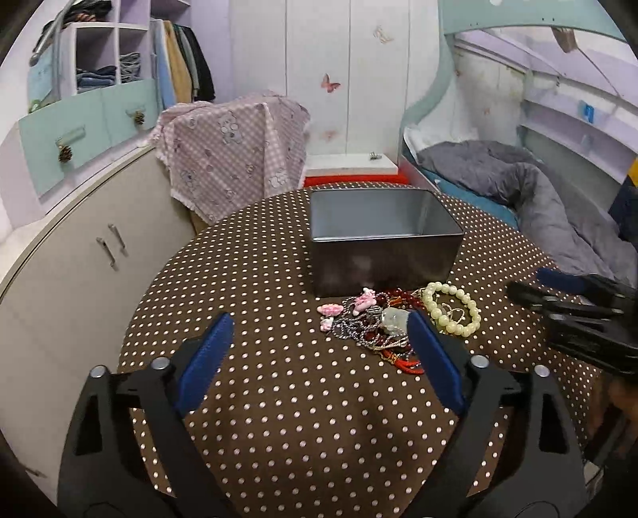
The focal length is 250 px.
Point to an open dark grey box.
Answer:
[383, 235]

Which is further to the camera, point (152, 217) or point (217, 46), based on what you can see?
point (217, 46)

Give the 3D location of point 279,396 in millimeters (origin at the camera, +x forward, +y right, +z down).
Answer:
(156, -30, 111)

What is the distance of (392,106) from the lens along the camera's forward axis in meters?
1.410

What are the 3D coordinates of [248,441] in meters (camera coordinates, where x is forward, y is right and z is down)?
(0.125, -0.050, 0.135)

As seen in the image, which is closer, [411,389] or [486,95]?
[411,389]

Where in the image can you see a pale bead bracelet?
(453, 313)

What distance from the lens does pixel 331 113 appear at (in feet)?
4.730

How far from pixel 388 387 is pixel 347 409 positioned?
35 millimetres

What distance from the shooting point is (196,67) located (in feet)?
3.139

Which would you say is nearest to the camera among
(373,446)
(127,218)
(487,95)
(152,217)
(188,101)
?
(373,446)

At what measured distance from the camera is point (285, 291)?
0.792ft

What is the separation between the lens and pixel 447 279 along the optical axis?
0.767 ft

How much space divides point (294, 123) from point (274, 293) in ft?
3.908

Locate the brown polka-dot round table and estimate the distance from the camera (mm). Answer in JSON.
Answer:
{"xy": [279, 399], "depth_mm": 155}

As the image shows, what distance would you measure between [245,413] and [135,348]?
132mm

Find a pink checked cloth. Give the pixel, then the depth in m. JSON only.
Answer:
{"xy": [235, 155], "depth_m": 0.867}

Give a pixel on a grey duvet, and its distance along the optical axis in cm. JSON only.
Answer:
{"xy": [518, 191], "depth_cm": 83.8}

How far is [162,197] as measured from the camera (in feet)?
2.720

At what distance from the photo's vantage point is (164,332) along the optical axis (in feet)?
0.648

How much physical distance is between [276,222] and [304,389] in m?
0.234

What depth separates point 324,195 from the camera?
0.270 m
